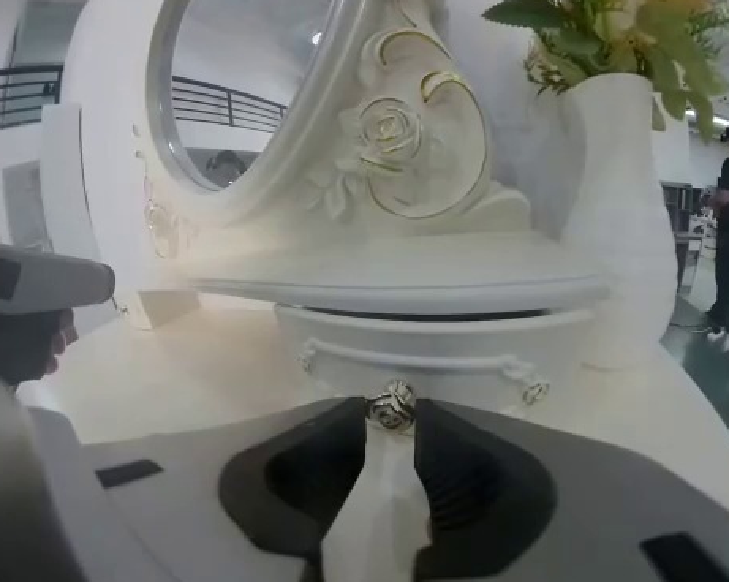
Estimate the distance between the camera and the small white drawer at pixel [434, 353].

10.6 cm

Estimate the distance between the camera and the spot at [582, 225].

12.2 cm

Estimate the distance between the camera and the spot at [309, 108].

20.2 cm

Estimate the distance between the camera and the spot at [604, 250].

10.8 cm

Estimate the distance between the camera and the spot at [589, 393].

11.4 cm

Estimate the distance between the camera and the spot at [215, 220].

32.8 cm

